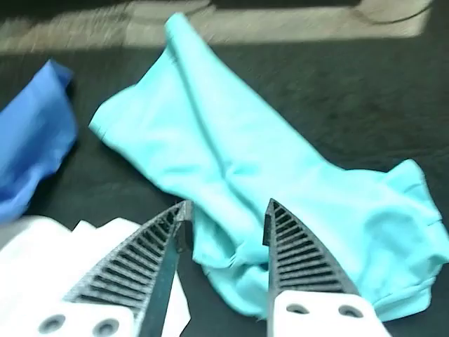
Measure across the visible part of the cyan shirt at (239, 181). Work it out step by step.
Real size ~ 34.2 cm
Endpoints: (109, 99), (429, 302)
Size in pixels = sqrt((429 - 109)**2 + (302 - 99)**2) = 379 px
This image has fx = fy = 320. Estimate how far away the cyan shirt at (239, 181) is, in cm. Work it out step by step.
Distance = focal length * real size / size in pixels = 320 * 34.2 / 379 = 28.9 cm
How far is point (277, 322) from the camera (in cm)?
7.2
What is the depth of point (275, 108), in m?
0.336
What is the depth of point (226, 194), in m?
0.284
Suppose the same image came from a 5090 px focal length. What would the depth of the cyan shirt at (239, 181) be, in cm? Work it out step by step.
Distance = focal length * real size / size in pixels = 5090 * 34.2 / 379 = 459.3 cm
